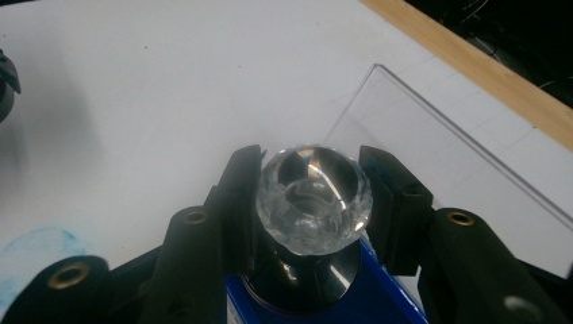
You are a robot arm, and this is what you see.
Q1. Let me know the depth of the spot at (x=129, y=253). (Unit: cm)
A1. 18

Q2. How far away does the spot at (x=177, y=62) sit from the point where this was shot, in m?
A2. 0.28

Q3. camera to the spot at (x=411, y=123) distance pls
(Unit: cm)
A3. 15

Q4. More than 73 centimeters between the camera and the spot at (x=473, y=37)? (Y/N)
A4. Y

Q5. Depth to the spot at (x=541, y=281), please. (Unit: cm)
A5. 6

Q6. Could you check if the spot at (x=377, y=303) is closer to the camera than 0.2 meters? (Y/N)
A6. Y

